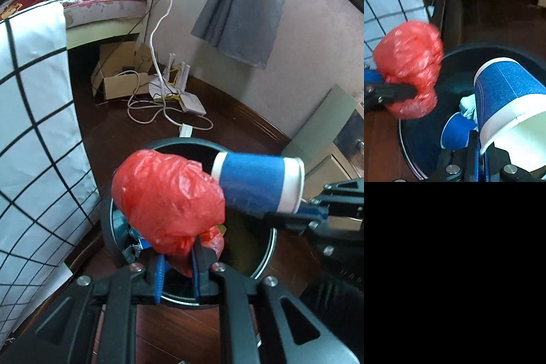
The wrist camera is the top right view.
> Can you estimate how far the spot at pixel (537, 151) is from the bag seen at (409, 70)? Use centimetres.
12.5 centimetres.
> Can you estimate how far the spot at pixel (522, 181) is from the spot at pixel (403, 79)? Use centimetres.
11.5 centimetres.
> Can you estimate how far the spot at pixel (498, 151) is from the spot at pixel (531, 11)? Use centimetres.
72.9 centimetres.
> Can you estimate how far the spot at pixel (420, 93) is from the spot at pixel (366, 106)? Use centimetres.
4.9 centimetres.
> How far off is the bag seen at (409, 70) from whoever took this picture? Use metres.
0.133 metres.
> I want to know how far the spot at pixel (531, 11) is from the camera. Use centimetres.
63.6 centimetres.
